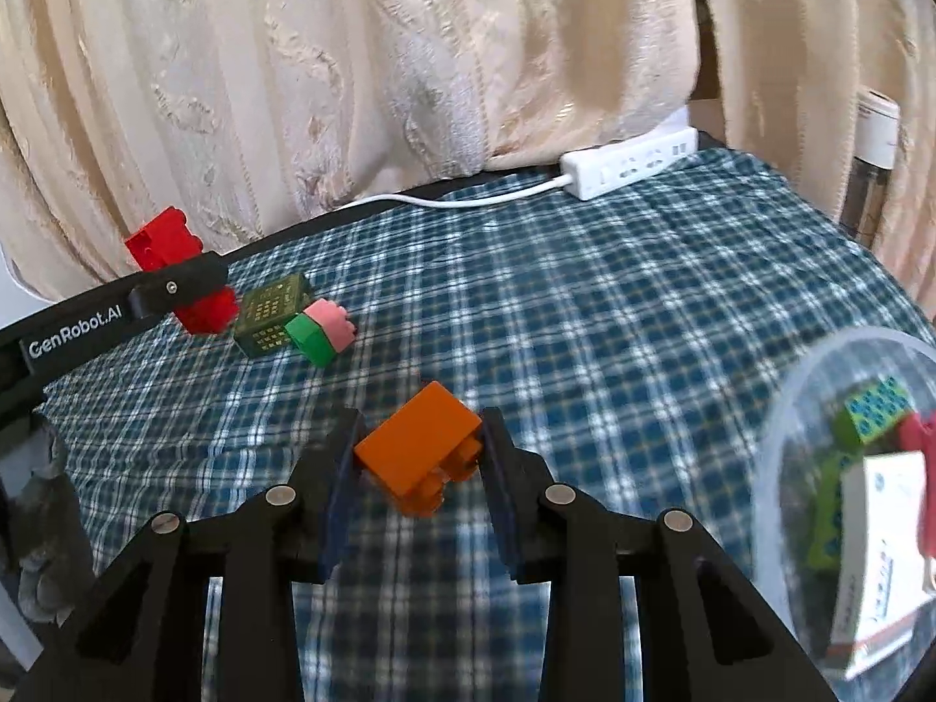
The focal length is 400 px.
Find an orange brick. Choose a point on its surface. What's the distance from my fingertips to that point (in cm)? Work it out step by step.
Where the fingertips would meet: at (427, 426), depth ≈ 12.9 cm
Orange brick: at (419, 446), depth ≈ 10.1 cm
Ahead = object depth − fingertip depth = 10.1 − 12.9 = -2.8 cm
Right of the fingertips ≈ -0.2 cm
Down from the fingertips ≈ -0.2 cm
Total distance = √(ahead² + right² + down²) = √((-2.8)² + (-0.2)² + (-0.2)²) = 2.8 cm
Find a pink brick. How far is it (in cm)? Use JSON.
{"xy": [335, 323], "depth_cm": 30.0}
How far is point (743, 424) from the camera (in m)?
0.162
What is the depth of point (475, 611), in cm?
14.6
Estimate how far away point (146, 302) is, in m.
0.108
